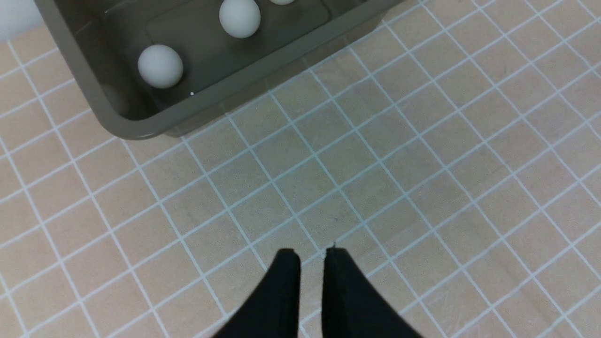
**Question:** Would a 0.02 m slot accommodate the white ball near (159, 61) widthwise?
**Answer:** No

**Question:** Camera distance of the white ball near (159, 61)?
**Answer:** 0.389 m

